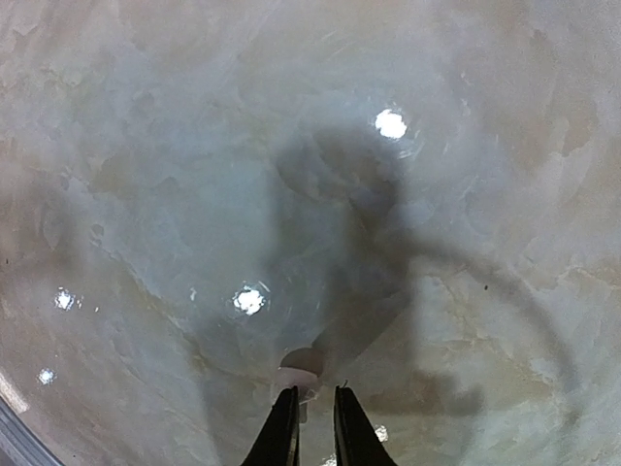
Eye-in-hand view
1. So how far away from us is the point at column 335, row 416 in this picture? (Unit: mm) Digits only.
101
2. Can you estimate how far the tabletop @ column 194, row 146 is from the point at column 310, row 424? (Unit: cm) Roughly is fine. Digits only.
11
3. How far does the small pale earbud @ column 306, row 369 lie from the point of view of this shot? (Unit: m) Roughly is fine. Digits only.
0.11
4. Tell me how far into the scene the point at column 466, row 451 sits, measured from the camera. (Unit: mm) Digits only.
104
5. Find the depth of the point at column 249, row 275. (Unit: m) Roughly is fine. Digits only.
0.10
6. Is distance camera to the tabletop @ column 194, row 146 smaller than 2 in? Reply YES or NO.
NO
